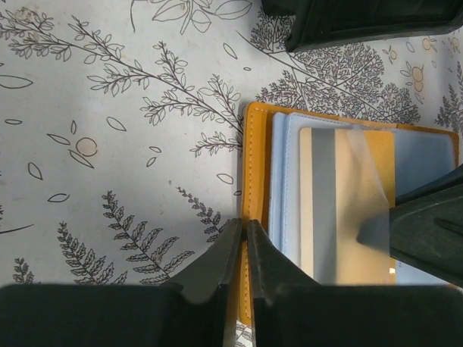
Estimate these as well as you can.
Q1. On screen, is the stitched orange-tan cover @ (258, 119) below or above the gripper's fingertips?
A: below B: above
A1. B

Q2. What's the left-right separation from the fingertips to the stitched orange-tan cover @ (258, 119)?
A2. 0.6 centimetres to the right

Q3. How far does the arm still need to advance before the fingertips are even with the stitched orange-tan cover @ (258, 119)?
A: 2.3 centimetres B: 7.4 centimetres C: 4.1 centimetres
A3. C

